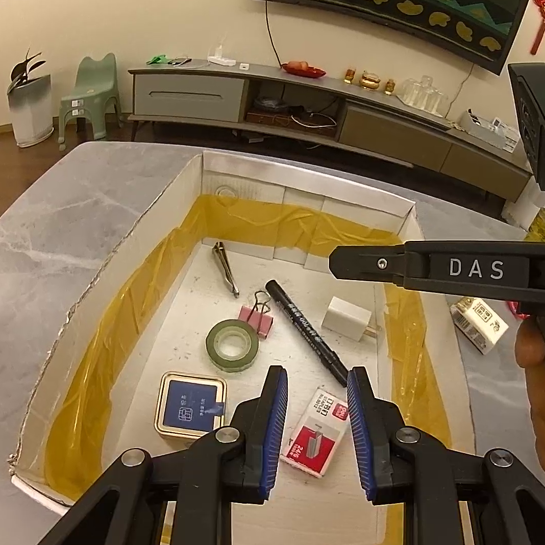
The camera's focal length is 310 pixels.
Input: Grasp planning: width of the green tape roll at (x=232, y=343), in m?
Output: 0.048
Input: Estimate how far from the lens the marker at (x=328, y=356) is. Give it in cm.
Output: 28.7
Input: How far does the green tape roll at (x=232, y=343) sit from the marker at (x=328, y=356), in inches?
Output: 3.5
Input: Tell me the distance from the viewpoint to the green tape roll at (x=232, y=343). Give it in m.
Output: 0.273
